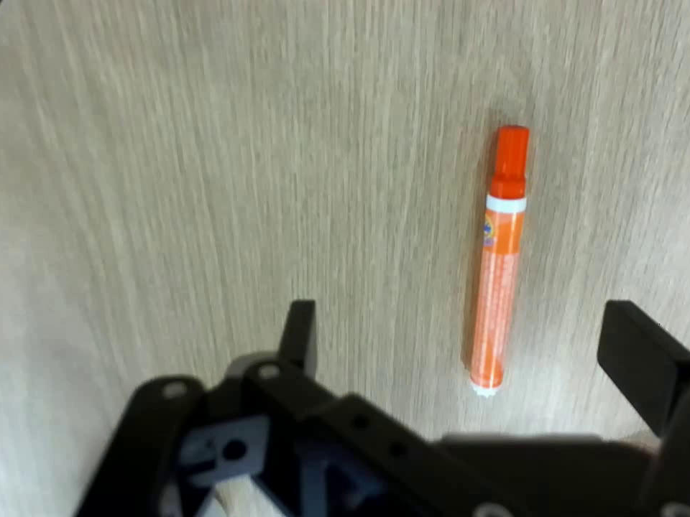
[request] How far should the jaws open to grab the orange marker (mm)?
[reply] 15 mm
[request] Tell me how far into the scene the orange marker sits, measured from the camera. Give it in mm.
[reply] I'd estimate 214 mm.
